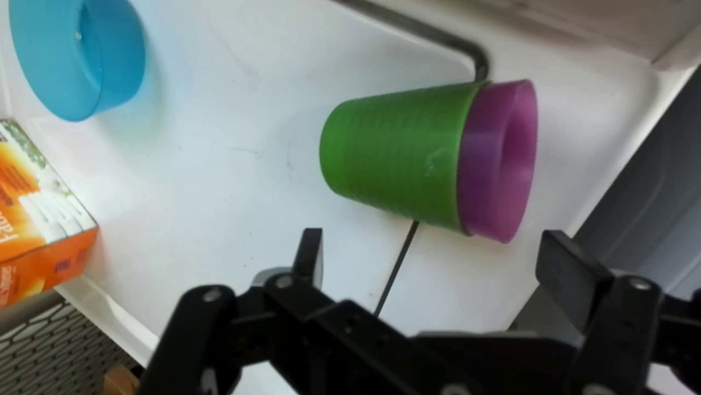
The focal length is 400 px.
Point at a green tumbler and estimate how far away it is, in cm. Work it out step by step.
Location: (391, 156)
Opposite edges: (387, 210), (405, 91)
Apparent size = √((405 − 387)² + (210 − 91)²) = 120 px
Actual size ≈ 5.8 cm
Depth = focal length × actual size ÷ apparent size = 400 × 5.8 ÷ 120 = 19.3 cm
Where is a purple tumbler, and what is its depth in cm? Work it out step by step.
Location: (498, 164)
Opposite edges: (487, 238), (505, 83)
Apparent size = √((505 − 487)² + (238 − 83)²) = 156 px
Actual size ≈ 6.5 cm
Depth = focal length × actual size ÷ apparent size = 400 × 6.5 ÷ 156 = 16.7 cm
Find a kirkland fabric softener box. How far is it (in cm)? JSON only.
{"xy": [49, 230], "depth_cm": 43.5}
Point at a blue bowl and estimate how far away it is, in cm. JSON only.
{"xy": [117, 55], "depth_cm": 30.6}
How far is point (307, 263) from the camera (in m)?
0.128
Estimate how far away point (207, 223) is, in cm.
36.4
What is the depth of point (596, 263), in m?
0.128
